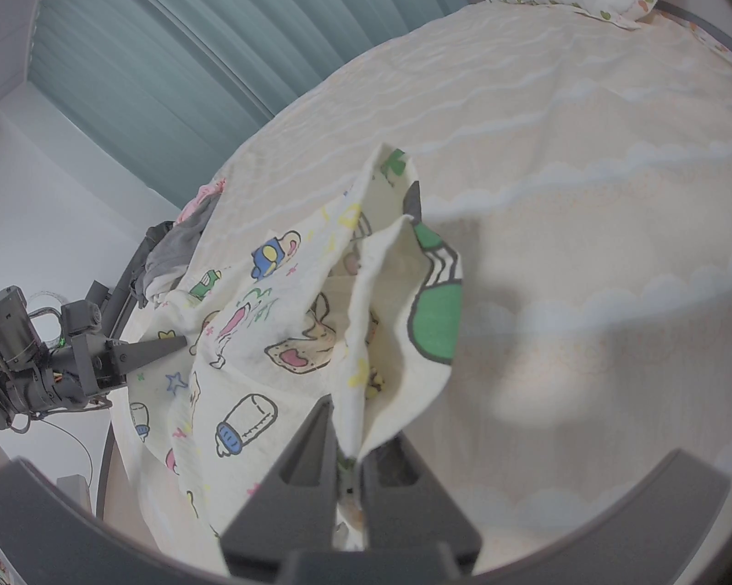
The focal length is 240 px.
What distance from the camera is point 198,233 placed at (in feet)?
1.562

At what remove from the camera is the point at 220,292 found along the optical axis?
0.186 metres

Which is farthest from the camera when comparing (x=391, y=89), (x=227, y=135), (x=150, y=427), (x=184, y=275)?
(x=227, y=135)

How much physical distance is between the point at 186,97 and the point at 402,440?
2.054 m

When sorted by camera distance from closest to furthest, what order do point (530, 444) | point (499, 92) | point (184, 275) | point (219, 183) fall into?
point (530, 444) → point (499, 92) → point (184, 275) → point (219, 183)

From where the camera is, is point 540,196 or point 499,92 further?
point 499,92

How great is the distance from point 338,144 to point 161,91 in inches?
75.96

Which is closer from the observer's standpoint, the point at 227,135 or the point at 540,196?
the point at 540,196

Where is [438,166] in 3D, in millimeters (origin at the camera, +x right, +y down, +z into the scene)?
(56, -93, 160)

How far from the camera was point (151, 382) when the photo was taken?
0.150m

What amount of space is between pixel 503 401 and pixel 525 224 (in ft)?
0.283

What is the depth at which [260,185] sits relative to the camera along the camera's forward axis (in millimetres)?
398

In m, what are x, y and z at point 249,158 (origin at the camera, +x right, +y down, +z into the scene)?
(-0.394, -0.456, 0.675)

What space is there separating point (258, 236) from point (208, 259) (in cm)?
15.1

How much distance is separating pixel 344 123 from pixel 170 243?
1.494 feet

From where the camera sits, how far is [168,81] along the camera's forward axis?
0.884 metres

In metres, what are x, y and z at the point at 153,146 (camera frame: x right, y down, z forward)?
(-1.829, -1.248, 1.338)

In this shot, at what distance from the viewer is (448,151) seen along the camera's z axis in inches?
6.36

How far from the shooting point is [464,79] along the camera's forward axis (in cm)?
20.7

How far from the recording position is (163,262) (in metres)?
0.404

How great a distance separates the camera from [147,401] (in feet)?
0.465

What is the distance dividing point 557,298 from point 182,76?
2015mm
